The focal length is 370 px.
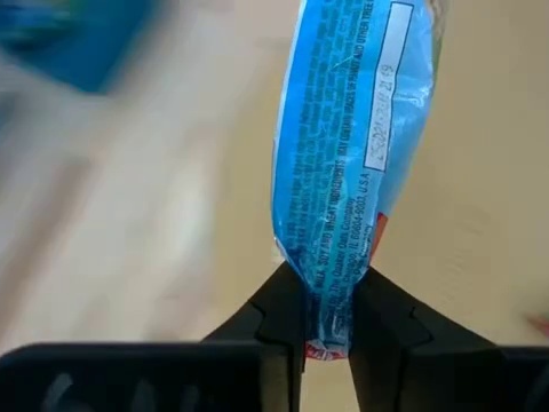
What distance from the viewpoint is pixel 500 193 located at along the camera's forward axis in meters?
0.252

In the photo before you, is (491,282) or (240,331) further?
(491,282)

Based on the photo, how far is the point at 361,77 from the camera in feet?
0.283

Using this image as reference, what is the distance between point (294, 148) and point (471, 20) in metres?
0.258

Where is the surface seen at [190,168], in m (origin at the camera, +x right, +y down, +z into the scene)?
(-0.062, -0.027, 0.277)

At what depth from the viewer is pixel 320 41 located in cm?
8.8

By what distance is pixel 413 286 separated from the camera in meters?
0.251

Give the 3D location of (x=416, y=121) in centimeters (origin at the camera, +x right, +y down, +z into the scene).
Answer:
(3.5, -2.1, 9.0)

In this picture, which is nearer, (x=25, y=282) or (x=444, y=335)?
(x=444, y=335)

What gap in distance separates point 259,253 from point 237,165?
2.59 inches

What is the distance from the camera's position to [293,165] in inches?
3.47

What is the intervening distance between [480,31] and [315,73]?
9.68 inches

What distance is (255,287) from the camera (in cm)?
26.2

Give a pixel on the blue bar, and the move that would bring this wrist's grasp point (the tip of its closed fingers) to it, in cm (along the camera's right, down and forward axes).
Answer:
(323,311), offset (-0.4, 0.5, -2.1)

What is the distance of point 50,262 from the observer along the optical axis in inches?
11.03

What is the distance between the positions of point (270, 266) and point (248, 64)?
151 millimetres

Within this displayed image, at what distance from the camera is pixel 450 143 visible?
0.258 meters

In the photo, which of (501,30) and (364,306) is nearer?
(364,306)
